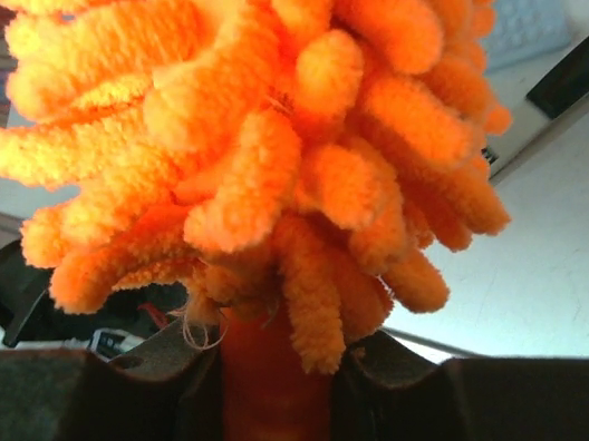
Prompt: What depth does the camera see the spot at pixel x=88, y=128 at? A rough figure will do. Say it as you would aloud.
Response: seven centimetres

Prompt: Would you say the spot at pixel x=233, y=192 or the spot at pixel x=267, y=400 is farther from the camera?
Response: the spot at pixel x=267, y=400

Prompt: How far from the camera would you say the spot at pixel x=525, y=288 is? A rough figure will do. Say it as you would aloud.
Response: thirty-four centimetres

Prompt: please estimate depth for the spot at pixel x=353, y=36
A rough figure will do. Say it as you would aloud.
Response: seven centimetres

Prompt: How far back from the spot at pixel x=198, y=223 is the spot at pixel x=562, y=295 along the optical axis? A rough figure will do. Say it as you would aloud.
Response: twenty-seven centimetres

Prompt: Measure the spot at pixel x=562, y=295 to the spot at pixel x=233, y=192, straight line. A rough figure will do. Say it as you would aloud.
Response: thirty-five centimetres

